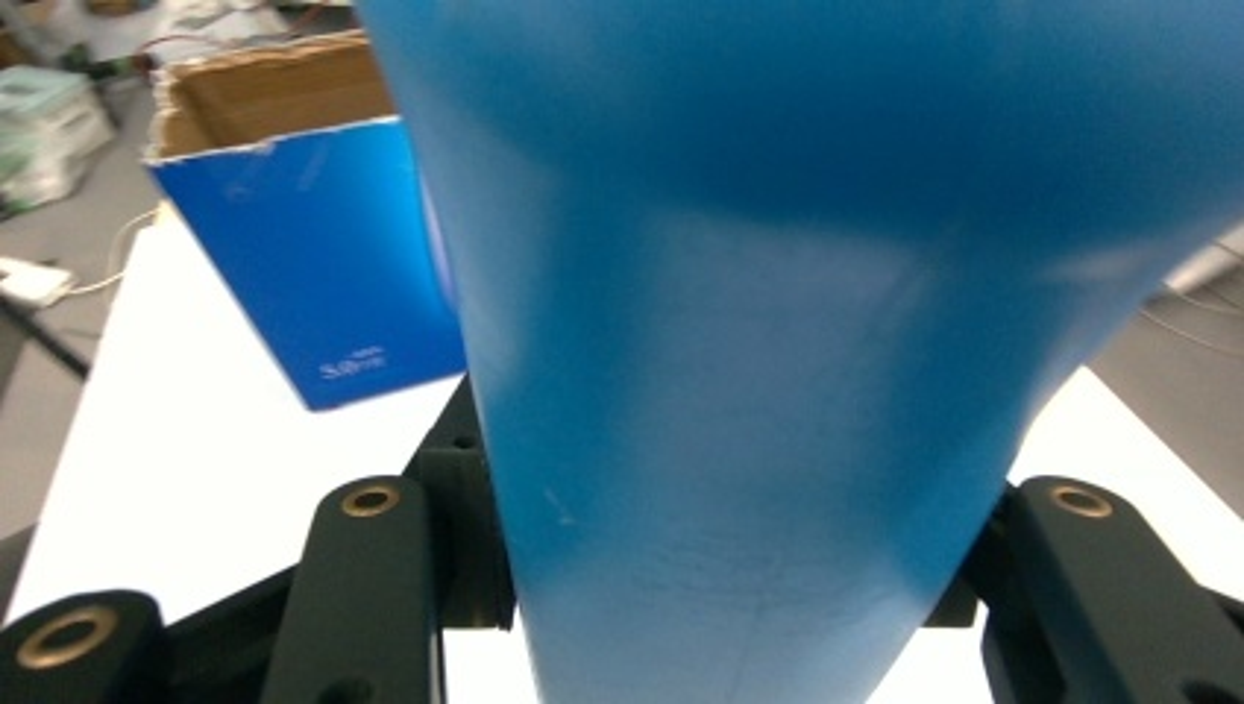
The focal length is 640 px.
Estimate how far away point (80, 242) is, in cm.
151.6
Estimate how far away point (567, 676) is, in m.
0.09
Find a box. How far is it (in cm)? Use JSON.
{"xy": [283, 165], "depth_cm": 25.5}
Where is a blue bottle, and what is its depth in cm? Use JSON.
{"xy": [817, 212], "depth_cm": 3.7}
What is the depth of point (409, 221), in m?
0.29
